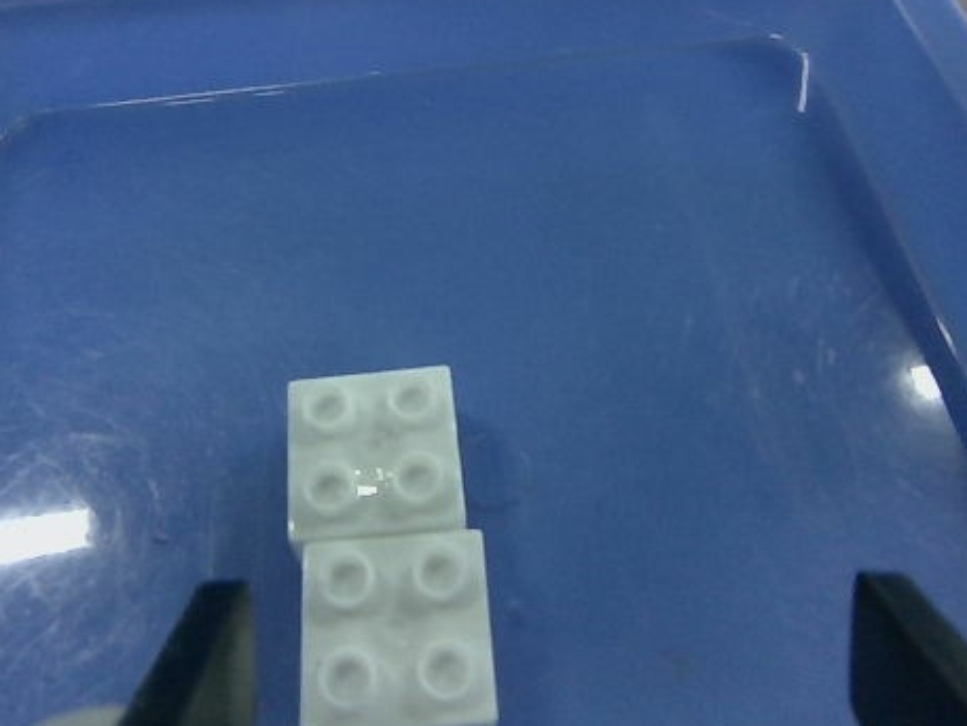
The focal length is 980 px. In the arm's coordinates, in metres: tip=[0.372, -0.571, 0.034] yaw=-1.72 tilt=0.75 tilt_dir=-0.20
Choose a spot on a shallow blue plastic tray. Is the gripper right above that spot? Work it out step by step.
Shallow blue plastic tray: pixel (773, 299)
Spot straight below the gripper: (532, 649)
Error right in the image ≈ 0.059 m
Error up in the image ≈ 0.077 m
Image right, in the arm's axes = (cos(yaw), sin(yaw)) = (cos(-1.72), sin(-1.72)) = (-0.149, -0.989)
Image up, in the arm's axes = (-sin(yaw), cos(yaw)) = (0.989, -0.149)
Move = error right · image right + error up · image up = 0.059 · (-0.149, -0.989) + 0.077 · (0.989, -0.149) = (0.067, -0.070) m
Target = tip + move = (0.372, -0.571) + (0.067, -0.070) = (0.439, -0.641) m
Distance to move = √(0.067² + (-0.070)²) = 0.097 m
Lined up (within 0.02 m)? 0.097 ≥ 0.02, so no
